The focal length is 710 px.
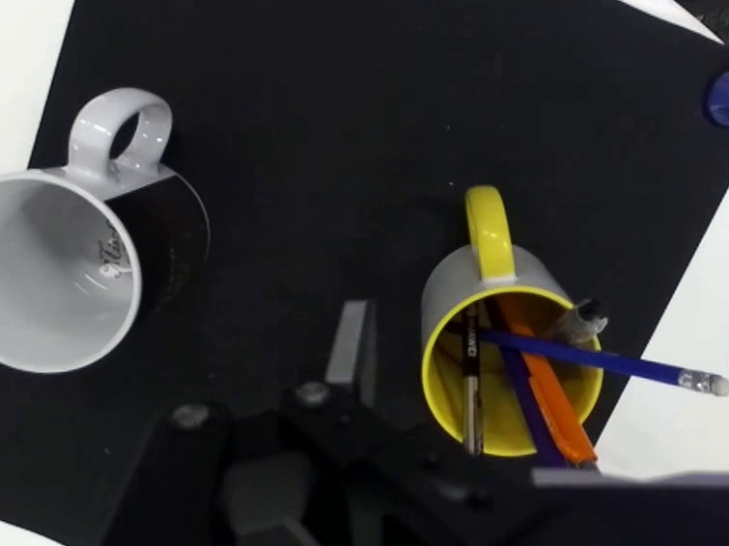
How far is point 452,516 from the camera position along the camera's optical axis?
84mm

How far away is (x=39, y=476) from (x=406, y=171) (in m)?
0.303

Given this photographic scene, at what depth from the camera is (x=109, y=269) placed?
1.356 ft

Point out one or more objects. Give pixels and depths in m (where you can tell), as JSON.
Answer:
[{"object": "dark slim pen", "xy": [471, 381], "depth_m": 0.316}, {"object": "orange pen", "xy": [554, 404], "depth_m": 0.302}, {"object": "blue pencil", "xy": [635, 366]}]

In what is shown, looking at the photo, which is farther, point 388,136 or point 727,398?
point 727,398

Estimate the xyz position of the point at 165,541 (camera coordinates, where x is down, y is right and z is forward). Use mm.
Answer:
(32, -23, 87)

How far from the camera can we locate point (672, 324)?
1.331 feet

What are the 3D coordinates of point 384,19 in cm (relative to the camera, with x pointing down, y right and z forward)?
(-13.4, 1.1, 36.8)

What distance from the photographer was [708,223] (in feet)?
1.257

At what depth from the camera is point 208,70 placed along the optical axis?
15.16 inches

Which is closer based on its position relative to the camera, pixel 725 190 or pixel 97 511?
pixel 725 190

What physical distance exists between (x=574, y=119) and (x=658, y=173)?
0.186 feet

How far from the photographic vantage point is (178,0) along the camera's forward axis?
37.5cm

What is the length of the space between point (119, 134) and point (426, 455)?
34.2 cm

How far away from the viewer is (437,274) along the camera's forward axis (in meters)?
0.391

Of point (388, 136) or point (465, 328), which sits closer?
point (465, 328)

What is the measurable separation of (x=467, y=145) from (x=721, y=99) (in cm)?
13.6

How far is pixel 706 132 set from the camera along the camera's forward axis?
1.207ft
